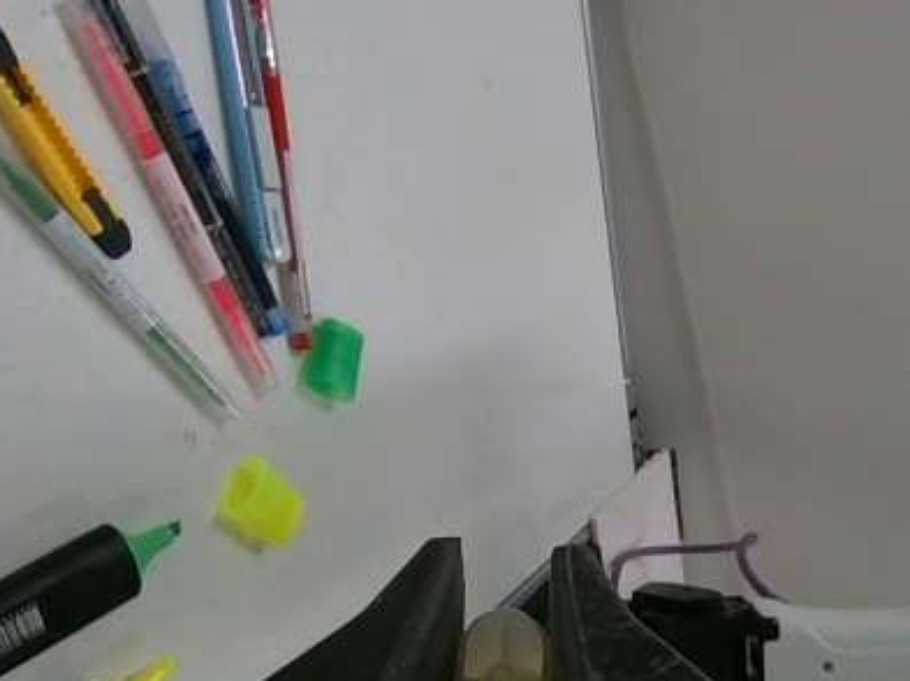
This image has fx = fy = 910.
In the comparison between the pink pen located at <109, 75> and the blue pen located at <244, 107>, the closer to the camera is the pink pen.
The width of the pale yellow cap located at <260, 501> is 3.4 cm.
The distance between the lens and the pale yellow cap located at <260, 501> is 35.9 cm.
